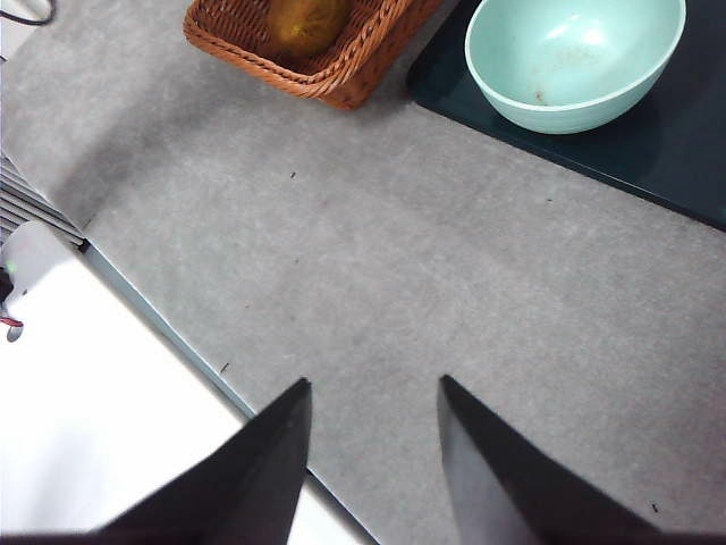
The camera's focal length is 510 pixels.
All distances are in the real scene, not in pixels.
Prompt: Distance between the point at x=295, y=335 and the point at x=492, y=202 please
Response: approximately 6.4 inches

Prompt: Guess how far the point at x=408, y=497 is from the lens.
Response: approximately 11.5 inches

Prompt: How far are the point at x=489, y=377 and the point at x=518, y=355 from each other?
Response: approximately 0.8 inches

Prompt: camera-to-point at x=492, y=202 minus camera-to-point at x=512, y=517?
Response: approximately 10.5 inches

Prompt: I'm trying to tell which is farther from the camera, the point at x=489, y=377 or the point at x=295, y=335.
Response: the point at x=295, y=335

